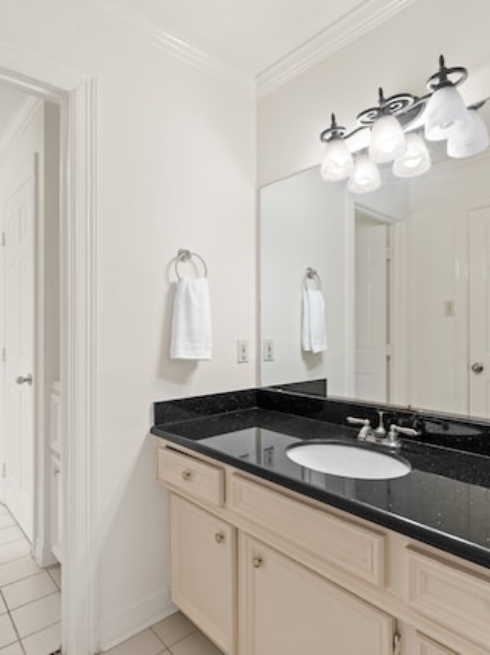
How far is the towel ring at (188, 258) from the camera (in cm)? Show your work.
Edge pixels: (174, 263), (206, 263)
Real size ≈ 13.8 cm
Apparent size = 206 − 174 = 32 px
Focal length ≈ 420 px
Depth = focal length × real size / apparent size = 420 × 13.8 / 32 = 181.1 cm
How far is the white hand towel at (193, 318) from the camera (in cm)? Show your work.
Edge pixels: (191, 277), (191, 360)
Real size ≈ 34.5 cm
Apparent size = 360 − 277 = 83 px
Depth = focal length × real size / apparent size = 420 × 34.5 / 83 = 174.6 cm
